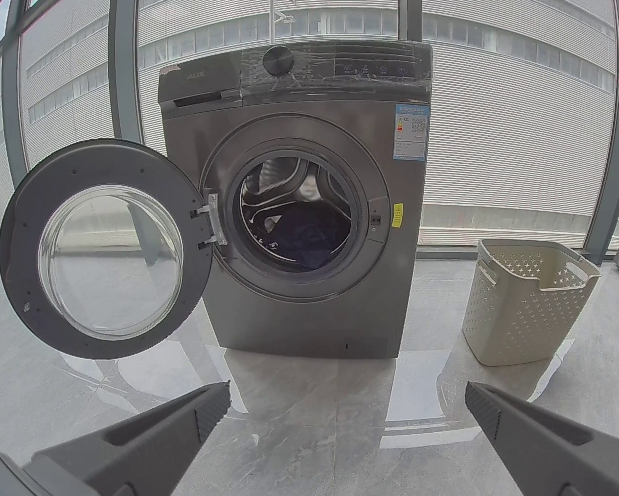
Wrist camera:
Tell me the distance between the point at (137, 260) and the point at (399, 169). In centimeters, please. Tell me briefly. About 56.6 cm, straight-line.
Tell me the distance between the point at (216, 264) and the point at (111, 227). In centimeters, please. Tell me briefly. About 28.3 cm, straight-line.
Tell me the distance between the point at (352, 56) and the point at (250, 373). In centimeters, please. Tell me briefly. About 85.4 cm, straight-line.
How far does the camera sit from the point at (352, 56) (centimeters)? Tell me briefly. Approximately 40.4 cm.
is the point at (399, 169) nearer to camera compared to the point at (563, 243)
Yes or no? Yes.
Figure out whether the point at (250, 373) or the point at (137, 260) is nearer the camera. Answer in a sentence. The point at (137, 260) is nearer the lens.
